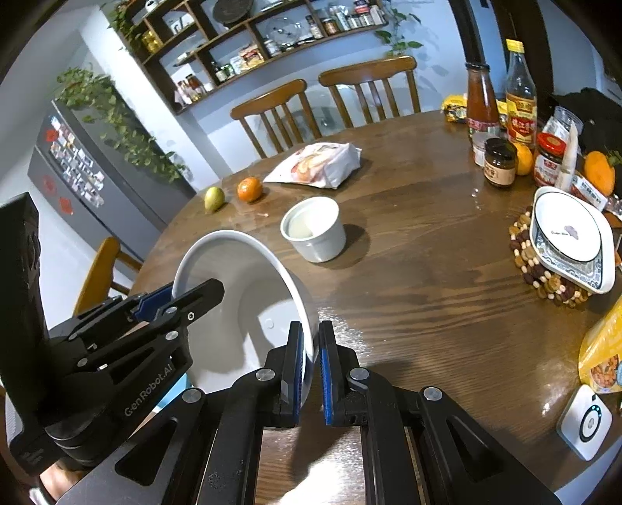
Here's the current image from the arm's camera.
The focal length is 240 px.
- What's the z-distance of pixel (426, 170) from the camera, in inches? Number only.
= 15.1
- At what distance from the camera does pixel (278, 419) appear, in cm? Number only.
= 6.6
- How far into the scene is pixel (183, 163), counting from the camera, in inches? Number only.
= 52.9
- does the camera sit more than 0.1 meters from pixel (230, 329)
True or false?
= True
